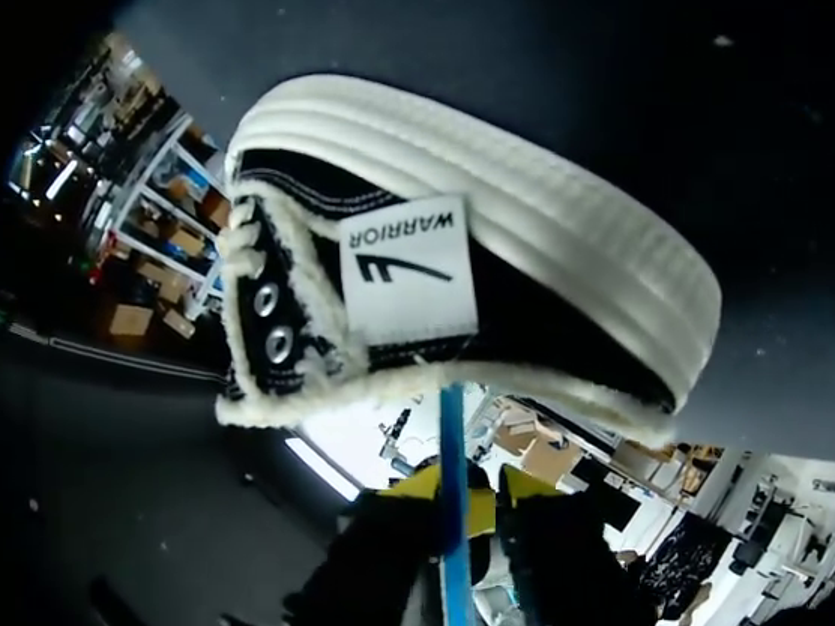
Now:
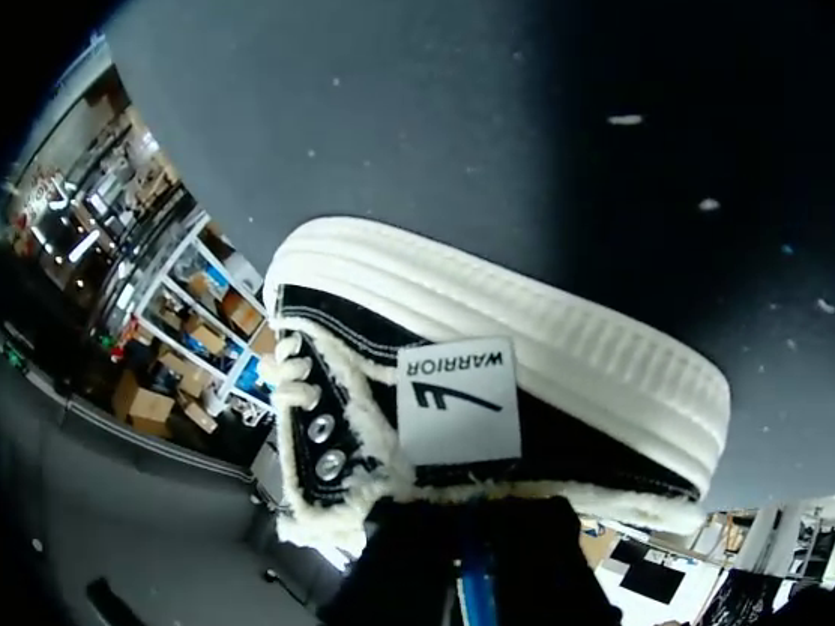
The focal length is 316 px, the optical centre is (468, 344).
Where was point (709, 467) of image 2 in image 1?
[688, 376]
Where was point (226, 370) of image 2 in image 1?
[204, 271]
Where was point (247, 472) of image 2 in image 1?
[223, 373]
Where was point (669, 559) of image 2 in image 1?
[626, 485]
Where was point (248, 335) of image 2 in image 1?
hidden
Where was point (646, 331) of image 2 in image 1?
[636, 204]
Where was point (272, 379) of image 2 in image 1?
[224, 250]
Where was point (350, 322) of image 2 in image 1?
[305, 178]
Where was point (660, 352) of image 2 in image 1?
[650, 230]
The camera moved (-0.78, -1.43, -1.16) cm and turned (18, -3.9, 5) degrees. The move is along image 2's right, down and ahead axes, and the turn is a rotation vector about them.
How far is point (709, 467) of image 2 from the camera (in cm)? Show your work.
Match in image 1: (688, 376)
Lens distortion: too large to triangulate
Estimated depth ≈ 7.6 cm
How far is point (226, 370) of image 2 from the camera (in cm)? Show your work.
Match in image 1: (204, 271)
Lens distortion: too large to triangulate
Estimated depth ≈ 242.4 cm
